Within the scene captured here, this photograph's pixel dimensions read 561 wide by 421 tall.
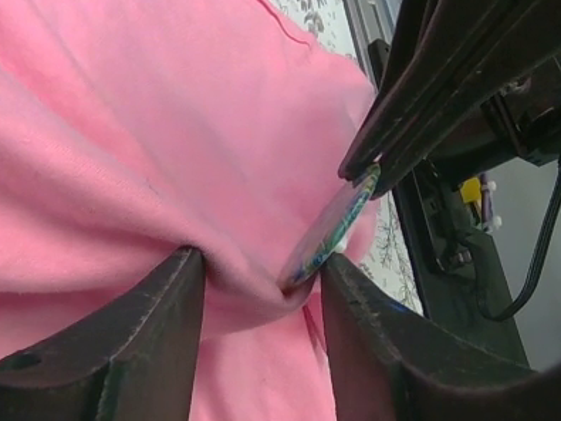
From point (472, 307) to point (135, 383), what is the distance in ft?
1.151

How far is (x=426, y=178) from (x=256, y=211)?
0.182 metres

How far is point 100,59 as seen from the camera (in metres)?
0.229

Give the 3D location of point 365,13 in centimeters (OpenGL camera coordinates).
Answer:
(7.2, 16.7, -46.9)

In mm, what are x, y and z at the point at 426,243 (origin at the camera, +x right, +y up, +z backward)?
(96, -22, -368)

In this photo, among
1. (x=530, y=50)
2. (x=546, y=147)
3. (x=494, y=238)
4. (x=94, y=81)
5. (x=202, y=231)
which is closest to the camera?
(x=530, y=50)

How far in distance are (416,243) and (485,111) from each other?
0.101 m

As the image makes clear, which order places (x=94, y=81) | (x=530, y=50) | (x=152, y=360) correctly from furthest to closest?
(x=94, y=81), (x=530, y=50), (x=152, y=360)

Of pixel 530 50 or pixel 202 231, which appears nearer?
pixel 530 50

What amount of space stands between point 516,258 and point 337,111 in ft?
0.781

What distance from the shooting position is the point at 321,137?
0.329 m

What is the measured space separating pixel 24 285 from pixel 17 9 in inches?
4.43

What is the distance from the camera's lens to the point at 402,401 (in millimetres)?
64

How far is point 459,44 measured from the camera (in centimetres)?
12.8

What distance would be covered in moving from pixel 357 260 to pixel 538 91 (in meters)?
0.154

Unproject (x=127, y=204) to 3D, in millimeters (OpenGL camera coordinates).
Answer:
(-39, 2, -142)

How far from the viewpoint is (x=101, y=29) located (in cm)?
23.7

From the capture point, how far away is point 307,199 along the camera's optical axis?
0.293m

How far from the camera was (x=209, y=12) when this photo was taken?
0.989 ft

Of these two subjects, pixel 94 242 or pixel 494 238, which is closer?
pixel 94 242

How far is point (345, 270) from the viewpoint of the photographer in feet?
0.402

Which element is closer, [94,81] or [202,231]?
[202,231]

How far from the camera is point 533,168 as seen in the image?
641 millimetres
